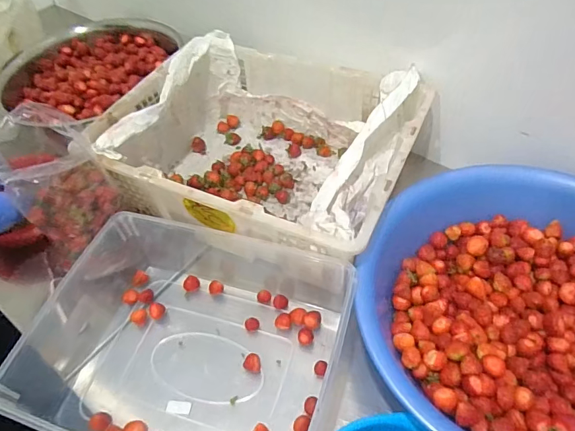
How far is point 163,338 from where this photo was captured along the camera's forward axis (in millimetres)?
626

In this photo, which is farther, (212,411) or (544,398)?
(212,411)

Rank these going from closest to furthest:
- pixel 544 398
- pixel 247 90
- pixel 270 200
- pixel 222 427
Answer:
pixel 544 398 < pixel 222 427 < pixel 270 200 < pixel 247 90

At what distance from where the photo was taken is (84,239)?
2.002ft

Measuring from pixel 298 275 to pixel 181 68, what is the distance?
1.401 ft

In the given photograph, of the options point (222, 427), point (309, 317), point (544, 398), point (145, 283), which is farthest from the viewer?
point (145, 283)

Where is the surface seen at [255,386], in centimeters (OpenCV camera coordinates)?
(-4.2, 22.6, 58.8)

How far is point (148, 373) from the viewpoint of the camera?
0.60 meters

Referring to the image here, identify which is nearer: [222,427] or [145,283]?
[222,427]

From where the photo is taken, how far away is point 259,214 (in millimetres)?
568

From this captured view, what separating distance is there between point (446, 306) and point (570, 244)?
202 mm

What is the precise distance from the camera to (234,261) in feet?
2.36

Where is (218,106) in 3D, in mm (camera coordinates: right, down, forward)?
(-141, -225, 916)

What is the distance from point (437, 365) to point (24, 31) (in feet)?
3.93

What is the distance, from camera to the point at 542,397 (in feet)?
1.64

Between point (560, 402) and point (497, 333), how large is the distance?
0.10m

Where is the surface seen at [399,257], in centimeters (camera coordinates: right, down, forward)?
(16.6, 6.1, 65.0)

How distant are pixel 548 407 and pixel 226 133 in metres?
0.70

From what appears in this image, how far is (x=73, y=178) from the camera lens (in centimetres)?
62.4

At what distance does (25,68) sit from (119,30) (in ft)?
0.69

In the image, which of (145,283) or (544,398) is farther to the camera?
(145,283)

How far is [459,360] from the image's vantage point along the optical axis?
0.51 meters

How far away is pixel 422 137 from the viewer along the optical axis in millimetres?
813
